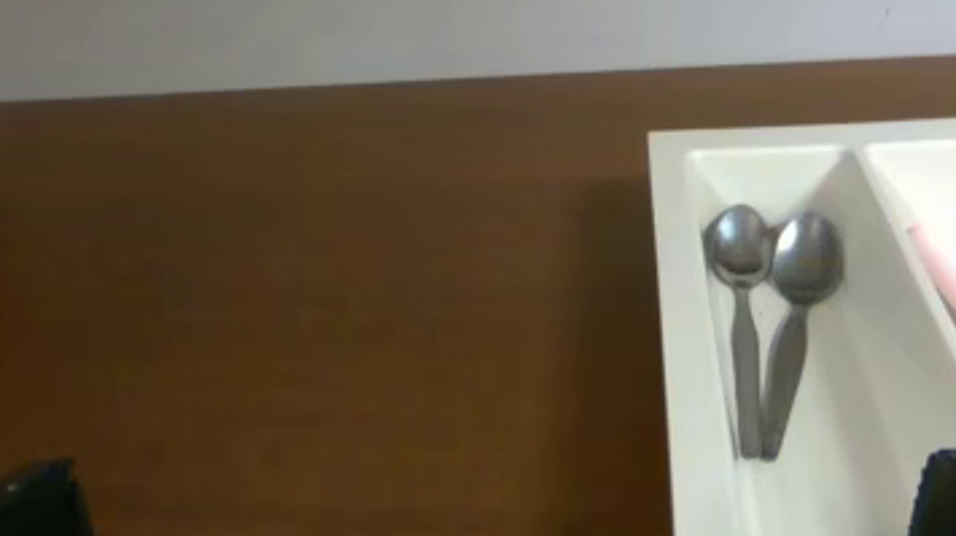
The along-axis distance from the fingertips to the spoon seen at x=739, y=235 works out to 27.6cm.
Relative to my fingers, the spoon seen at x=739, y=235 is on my right.
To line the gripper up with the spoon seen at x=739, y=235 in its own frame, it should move 10.5cm right and 11.9cm down.
